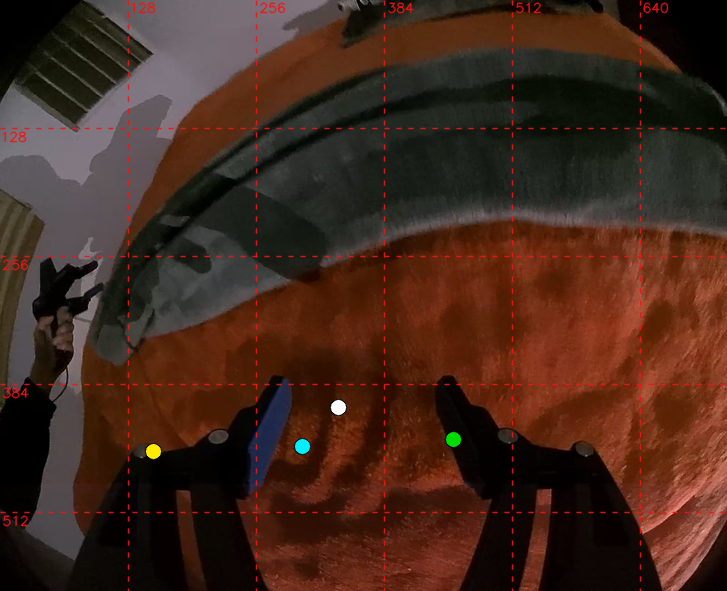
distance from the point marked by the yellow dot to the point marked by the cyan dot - 90mm
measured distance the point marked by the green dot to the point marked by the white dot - 70mm
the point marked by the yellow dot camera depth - 62mm
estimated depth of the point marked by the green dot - 84mm
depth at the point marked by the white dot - 138mm
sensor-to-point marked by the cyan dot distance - 140mm
